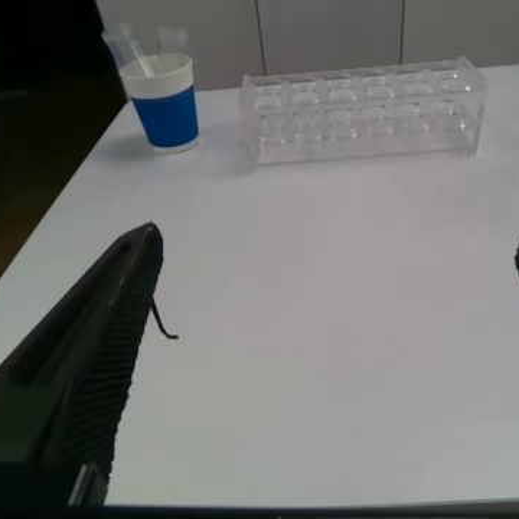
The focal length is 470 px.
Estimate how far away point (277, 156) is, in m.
0.498
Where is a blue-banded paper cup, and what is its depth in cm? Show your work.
Pixel: (162, 92)
Endpoints: (154, 55), (165, 151)
Size in the image = √((165 − 154)² + (151 − 55)²) = 97 px
Actual size ≈ 10.9 cm
Depth = focal length × actual size / size in the image = 470 × 10.9 / 97 = 52.8 cm
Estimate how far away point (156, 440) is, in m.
0.270
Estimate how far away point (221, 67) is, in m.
1.320
